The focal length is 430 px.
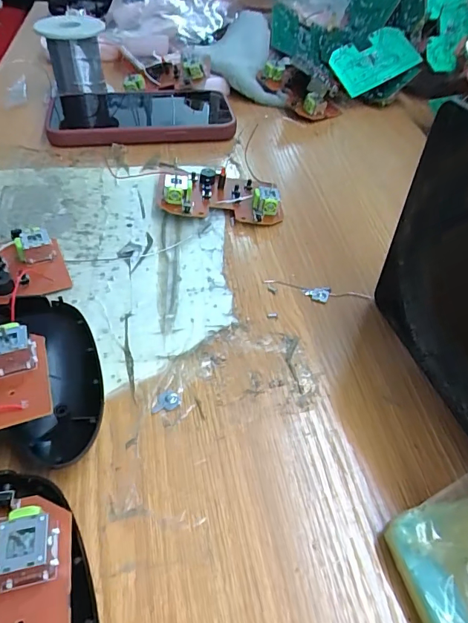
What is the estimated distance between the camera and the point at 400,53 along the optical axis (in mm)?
457

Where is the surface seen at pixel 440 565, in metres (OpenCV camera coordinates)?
(0.072, 0.089, 0.151)

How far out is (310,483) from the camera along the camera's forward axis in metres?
0.184

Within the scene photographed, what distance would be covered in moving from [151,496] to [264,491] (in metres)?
0.047

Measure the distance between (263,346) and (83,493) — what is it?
11.1cm

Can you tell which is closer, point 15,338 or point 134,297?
point 15,338

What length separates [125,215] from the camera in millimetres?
304

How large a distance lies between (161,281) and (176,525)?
0.456 ft

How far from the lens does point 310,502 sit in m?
0.179

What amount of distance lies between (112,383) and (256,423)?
2.89 inches

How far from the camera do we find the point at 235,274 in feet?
0.887

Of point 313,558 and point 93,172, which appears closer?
point 313,558

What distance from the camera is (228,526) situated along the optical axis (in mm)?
171

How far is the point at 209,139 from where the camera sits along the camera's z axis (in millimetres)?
386

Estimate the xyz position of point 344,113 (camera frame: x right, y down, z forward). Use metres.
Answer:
(0.116, -0.208, 0.452)

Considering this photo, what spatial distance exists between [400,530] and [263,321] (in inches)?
4.86

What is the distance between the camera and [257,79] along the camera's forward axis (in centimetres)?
44.6

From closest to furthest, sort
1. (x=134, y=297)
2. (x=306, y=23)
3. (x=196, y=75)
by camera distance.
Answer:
(x=134, y=297), (x=196, y=75), (x=306, y=23)

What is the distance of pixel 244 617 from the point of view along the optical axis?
0.495 feet

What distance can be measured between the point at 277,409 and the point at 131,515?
3.11 inches

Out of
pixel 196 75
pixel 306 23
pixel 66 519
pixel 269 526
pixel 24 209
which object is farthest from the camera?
pixel 306 23

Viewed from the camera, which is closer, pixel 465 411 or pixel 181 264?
pixel 465 411

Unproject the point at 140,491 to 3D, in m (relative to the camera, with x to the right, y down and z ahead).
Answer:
(-0.039, 0.075, 0.179)
